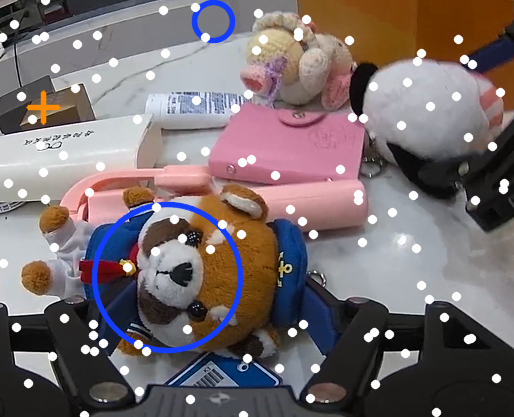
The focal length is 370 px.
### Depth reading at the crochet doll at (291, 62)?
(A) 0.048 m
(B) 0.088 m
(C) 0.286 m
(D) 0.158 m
C

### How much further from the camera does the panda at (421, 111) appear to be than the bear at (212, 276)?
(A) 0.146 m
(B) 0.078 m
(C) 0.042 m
B

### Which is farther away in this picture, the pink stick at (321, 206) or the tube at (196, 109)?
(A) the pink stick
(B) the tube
B

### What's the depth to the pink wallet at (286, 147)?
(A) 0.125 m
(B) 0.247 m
B

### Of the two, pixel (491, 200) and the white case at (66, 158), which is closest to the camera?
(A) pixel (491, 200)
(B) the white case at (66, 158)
A

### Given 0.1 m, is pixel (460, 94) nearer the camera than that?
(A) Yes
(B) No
B

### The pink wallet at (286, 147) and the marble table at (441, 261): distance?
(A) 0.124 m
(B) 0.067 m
A

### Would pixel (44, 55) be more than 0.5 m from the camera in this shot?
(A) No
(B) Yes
B

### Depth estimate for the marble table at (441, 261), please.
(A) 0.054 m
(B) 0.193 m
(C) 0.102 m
B

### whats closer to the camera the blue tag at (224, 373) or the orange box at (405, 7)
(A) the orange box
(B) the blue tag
B

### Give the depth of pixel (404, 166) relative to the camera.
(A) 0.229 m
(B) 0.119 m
A

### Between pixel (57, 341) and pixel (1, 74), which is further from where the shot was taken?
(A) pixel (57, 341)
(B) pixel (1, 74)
B

